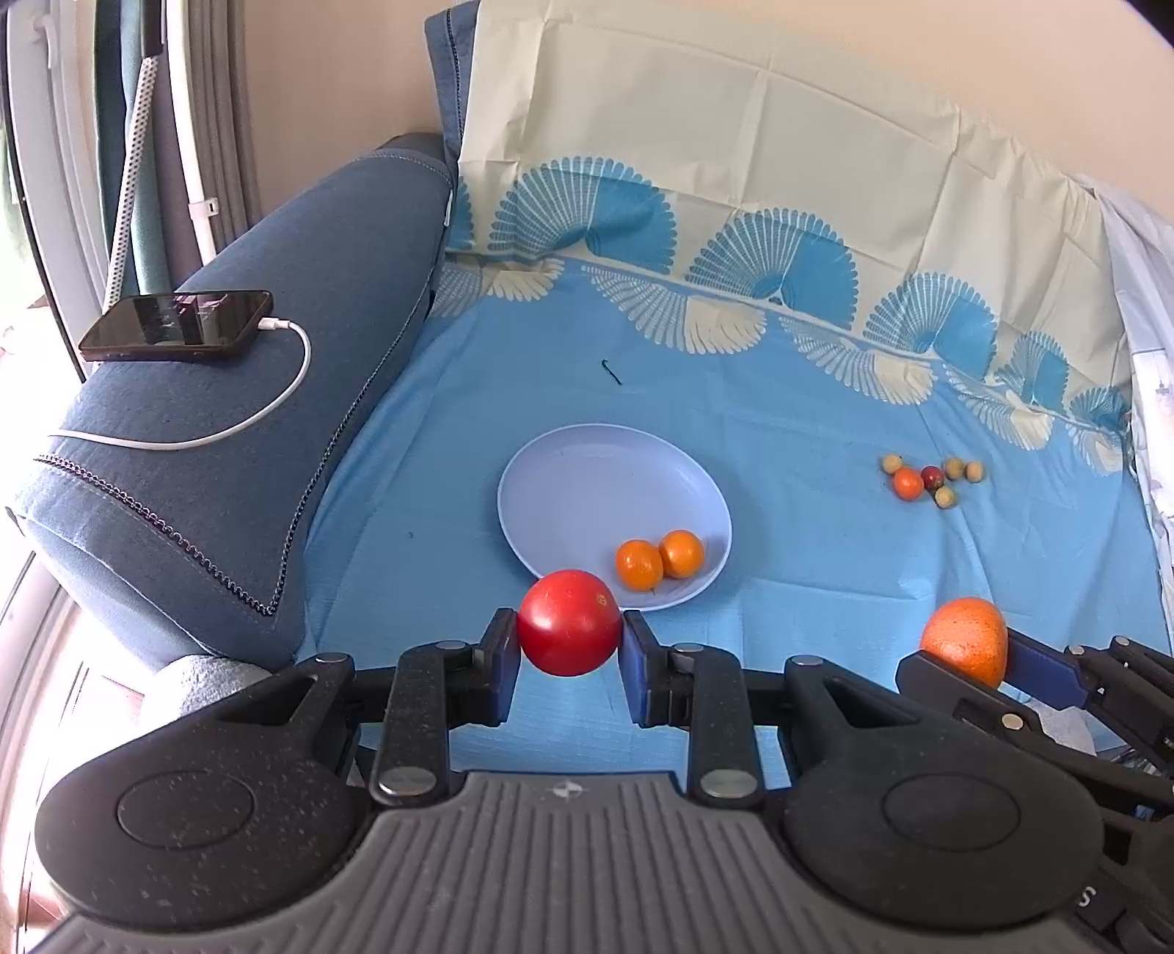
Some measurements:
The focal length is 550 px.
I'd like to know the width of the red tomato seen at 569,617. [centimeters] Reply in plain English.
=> The red tomato seen at 569,617 has a width of 2.6 centimetres.
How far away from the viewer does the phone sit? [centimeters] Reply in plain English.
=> The phone sits 30.2 centimetres from the camera.
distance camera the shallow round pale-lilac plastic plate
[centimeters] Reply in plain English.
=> Looking through the camera, the shallow round pale-lilac plastic plate is about 47.4 centimetres away.
